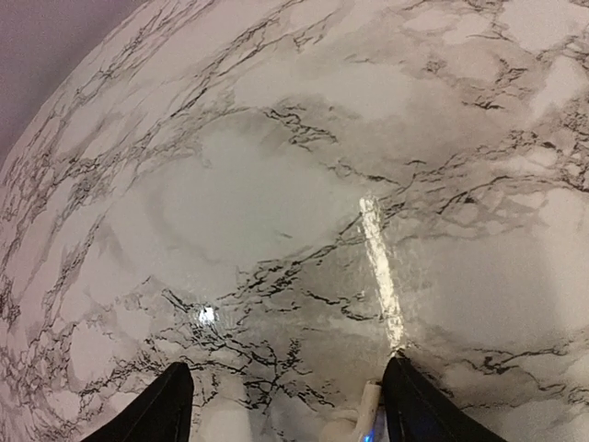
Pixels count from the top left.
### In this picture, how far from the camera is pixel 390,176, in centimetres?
Its depth is about 11.4 cm.

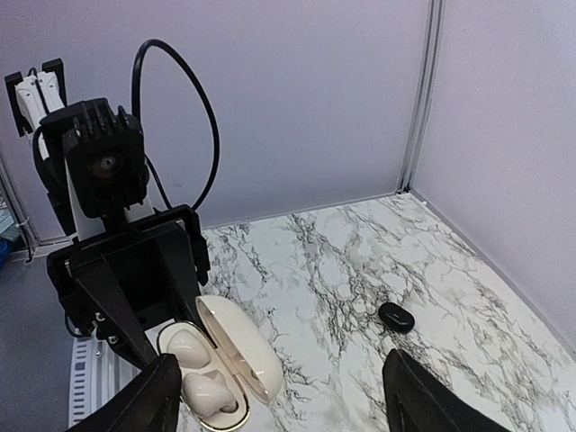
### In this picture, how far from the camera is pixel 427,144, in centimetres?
Its depth is about 77.0 cm.

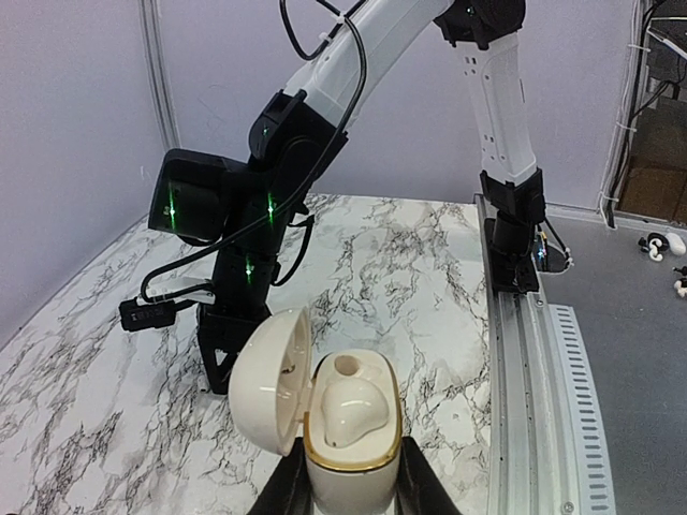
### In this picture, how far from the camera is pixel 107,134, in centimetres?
Its depth is about 62.0 cm.

